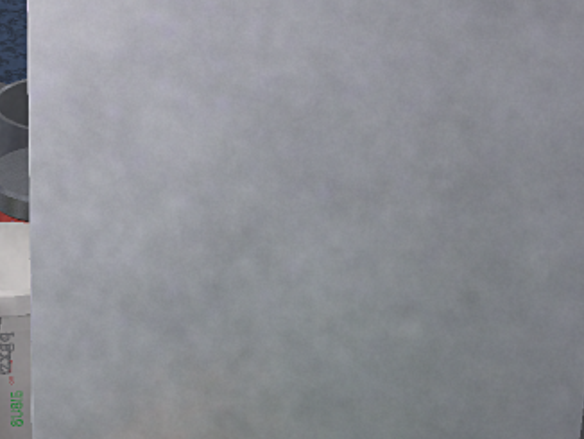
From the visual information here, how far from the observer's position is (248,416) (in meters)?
0.932

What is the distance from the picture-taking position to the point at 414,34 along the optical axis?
83.1cm

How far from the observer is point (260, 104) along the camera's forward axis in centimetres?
87.0

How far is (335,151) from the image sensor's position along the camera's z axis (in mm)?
864

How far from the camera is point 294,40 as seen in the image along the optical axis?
0.852 metres

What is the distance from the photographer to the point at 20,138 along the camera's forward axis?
4.260 ft
